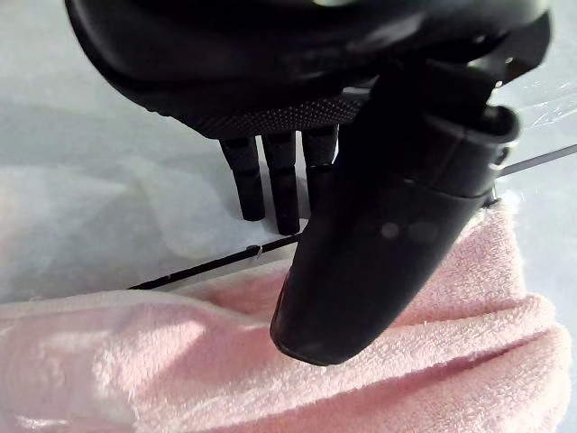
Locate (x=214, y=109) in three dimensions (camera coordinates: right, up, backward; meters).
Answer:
(-0.020, 0.027, -0.063)

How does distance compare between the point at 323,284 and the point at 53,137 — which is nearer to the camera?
the point at 323,284

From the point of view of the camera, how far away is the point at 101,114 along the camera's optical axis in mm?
195

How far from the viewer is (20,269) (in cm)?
19.3

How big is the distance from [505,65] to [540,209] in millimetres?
249

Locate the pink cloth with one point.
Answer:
(451, 360)

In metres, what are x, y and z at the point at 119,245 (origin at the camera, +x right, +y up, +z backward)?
(-0.131, -0.013, -0.201)

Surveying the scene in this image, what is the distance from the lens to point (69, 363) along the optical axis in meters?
0.130

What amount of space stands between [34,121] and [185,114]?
0.205 metres

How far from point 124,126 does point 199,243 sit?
97mm

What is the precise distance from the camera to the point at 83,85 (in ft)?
0.631

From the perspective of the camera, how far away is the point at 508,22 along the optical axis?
0.044 metres

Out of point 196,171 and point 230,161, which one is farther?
point 196,171

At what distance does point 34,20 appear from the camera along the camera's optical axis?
185 millimetres

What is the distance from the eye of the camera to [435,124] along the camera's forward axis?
46 mm

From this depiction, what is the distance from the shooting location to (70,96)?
0.629 ft

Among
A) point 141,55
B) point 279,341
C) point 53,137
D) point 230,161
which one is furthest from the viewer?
point 53,137

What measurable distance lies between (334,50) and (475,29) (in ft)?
0.075
